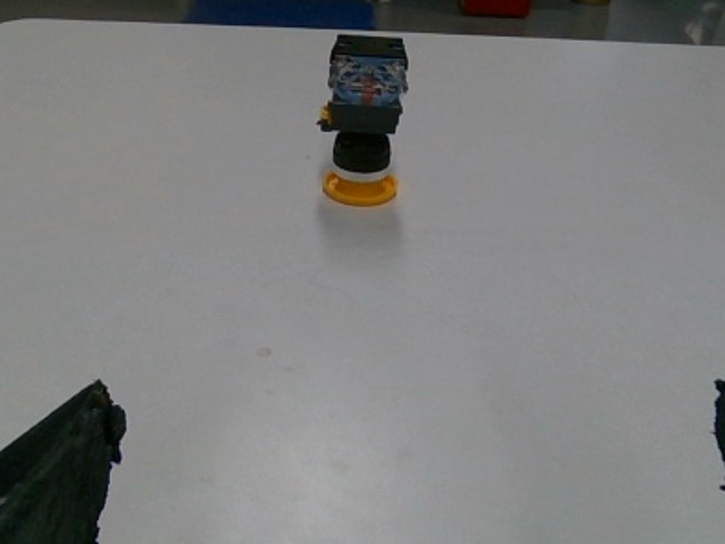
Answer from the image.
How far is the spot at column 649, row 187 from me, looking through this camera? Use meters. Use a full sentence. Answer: Looking through the camera, the spot at column 649, row 187 is about 0.420m away.
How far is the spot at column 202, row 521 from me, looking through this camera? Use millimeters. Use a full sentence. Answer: Relative to the camera, the spot at column 202, row 521 sits at a depth of 211mm.
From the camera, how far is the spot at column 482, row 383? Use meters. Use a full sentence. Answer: The camera sees the spot at column 482, row 383 at a depth of 0.268m.
